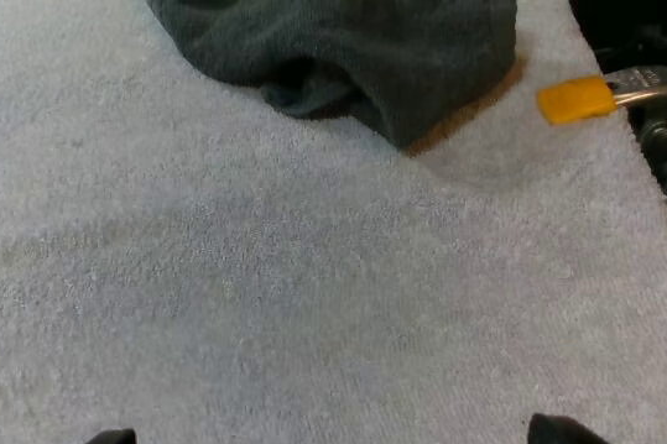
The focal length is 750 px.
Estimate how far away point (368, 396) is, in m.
0.313
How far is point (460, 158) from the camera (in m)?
0.387
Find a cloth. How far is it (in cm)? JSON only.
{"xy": [397, 64], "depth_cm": 38.3}
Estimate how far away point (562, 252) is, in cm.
34.0
